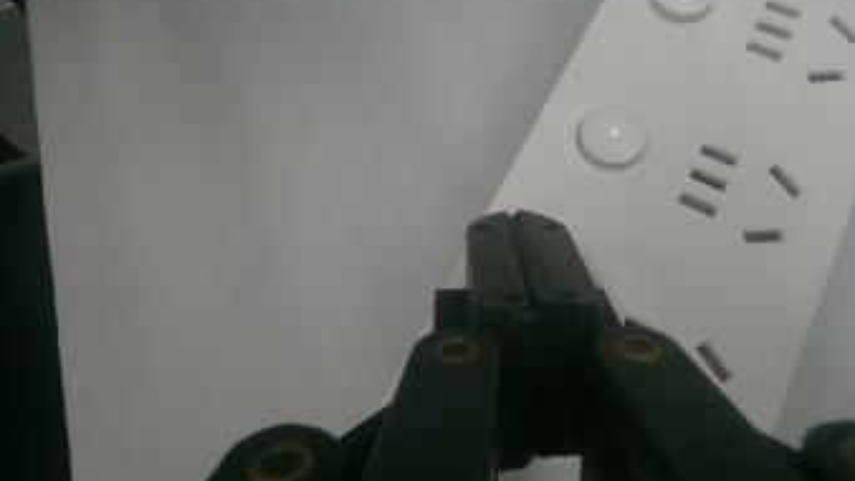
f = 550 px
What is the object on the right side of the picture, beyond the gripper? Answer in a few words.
a white power outlet panel
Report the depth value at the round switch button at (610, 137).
approximately 12.1cm
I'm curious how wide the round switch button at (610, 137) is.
approximately 1.5cm
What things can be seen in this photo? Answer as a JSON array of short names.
["black robot gripper", "white panel with round buttons and slots", "plain light grey surface"]
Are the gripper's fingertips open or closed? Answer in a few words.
closed together
